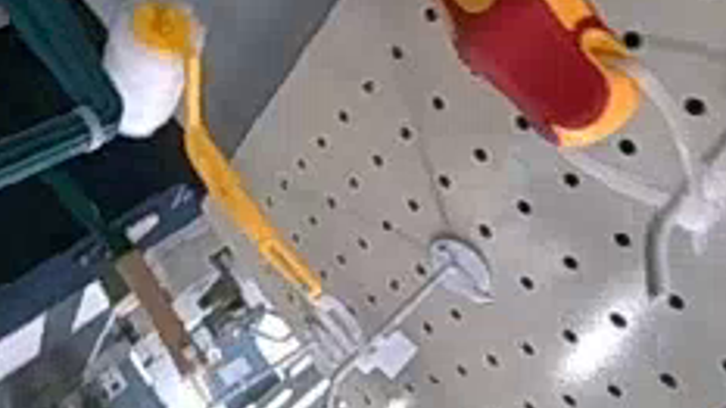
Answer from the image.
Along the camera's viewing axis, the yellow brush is 29.7 centimeters out.
